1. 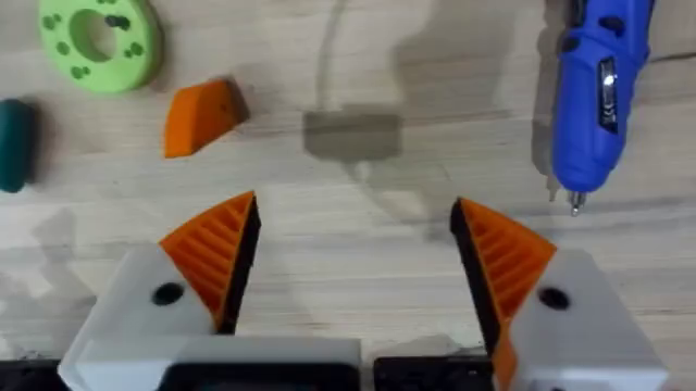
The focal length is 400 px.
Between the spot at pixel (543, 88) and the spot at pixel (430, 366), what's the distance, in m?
0.287 metres
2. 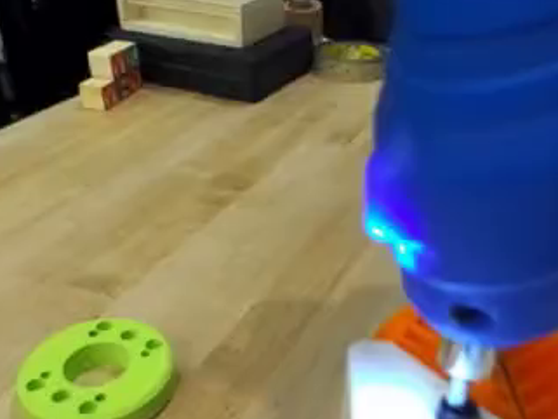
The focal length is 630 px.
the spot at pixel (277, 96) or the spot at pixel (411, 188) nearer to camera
the spot at pixel (411, 188)
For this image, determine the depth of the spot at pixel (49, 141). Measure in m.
0.700 metres
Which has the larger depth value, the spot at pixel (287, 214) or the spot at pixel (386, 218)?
the spot at pixel (287, 214)
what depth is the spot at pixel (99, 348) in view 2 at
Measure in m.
0.391 metres
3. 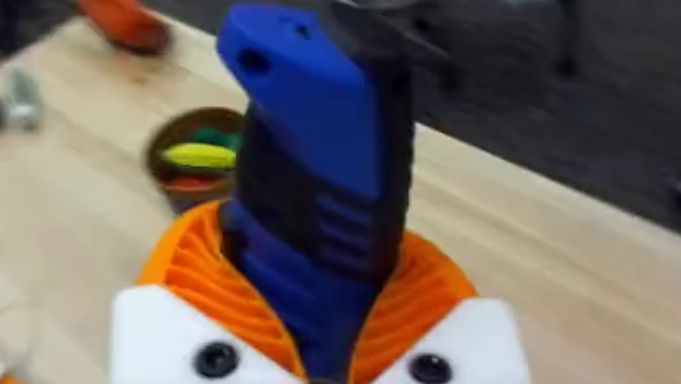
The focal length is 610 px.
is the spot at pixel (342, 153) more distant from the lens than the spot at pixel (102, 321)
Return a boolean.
false
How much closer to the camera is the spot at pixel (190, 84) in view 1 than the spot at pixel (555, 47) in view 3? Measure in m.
2.033 metres
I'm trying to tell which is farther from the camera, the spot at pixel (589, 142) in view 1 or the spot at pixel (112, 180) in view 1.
the spot at pixel (112, 180) in view 1
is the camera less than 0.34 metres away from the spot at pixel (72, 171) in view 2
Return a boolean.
false
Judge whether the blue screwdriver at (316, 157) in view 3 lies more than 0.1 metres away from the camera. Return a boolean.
true
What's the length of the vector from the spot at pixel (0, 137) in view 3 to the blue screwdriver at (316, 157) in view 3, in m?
0.893 metres
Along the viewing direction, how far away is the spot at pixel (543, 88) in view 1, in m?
0.303 metres
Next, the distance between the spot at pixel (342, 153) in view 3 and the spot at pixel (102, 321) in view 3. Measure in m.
0.596 metres
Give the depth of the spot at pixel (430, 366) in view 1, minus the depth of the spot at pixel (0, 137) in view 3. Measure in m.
-0.486 metres
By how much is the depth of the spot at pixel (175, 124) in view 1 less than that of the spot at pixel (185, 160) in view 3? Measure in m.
0.430 metres
